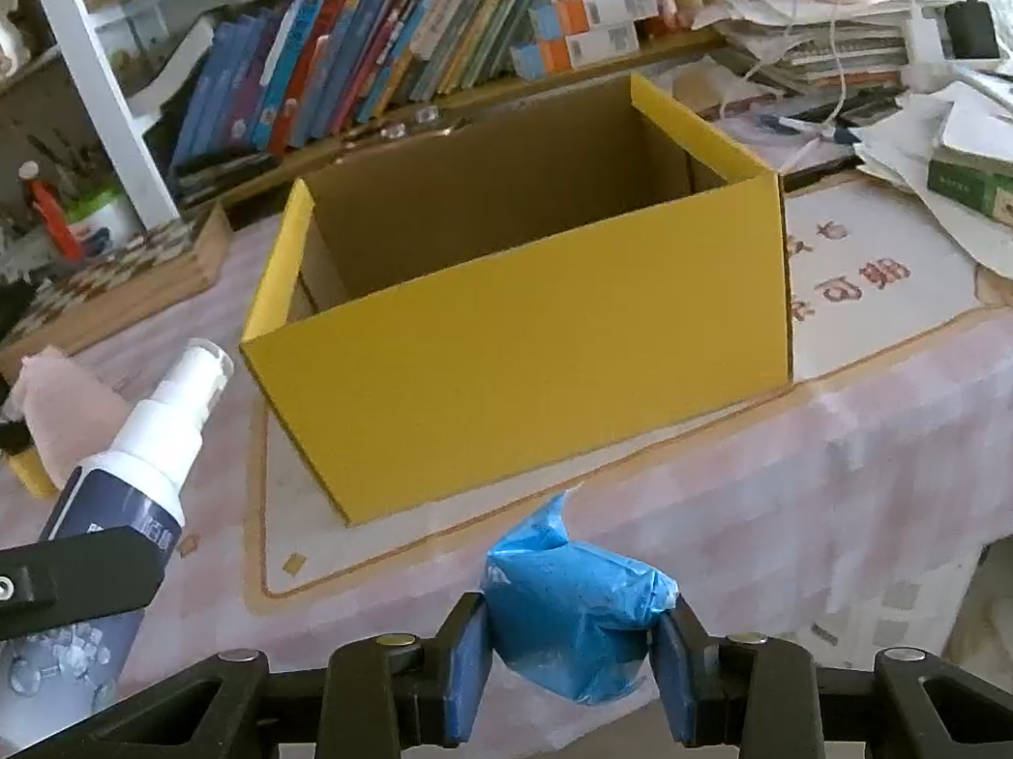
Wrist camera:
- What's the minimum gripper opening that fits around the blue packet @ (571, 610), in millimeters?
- 36 mm
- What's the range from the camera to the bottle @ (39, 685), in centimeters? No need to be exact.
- 12 cm
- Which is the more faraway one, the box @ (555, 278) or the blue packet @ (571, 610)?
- the box
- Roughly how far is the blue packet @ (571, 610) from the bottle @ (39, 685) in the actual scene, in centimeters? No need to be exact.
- 12 cm
